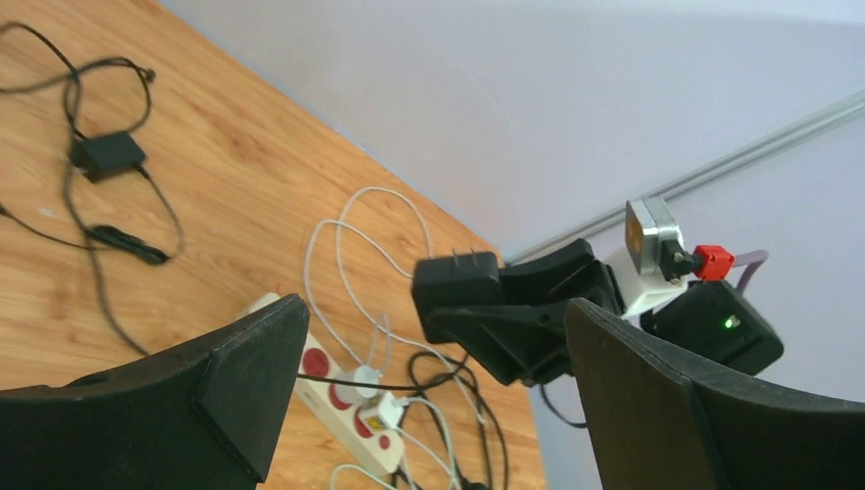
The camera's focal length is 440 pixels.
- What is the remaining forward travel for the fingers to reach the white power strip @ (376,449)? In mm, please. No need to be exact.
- 63 mm.
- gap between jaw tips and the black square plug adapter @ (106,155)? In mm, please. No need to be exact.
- 410 mm.
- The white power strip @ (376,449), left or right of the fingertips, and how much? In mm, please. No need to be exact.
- Left by 73 mm.
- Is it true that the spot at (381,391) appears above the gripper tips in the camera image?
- No.
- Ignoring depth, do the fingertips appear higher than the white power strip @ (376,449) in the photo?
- Yes.
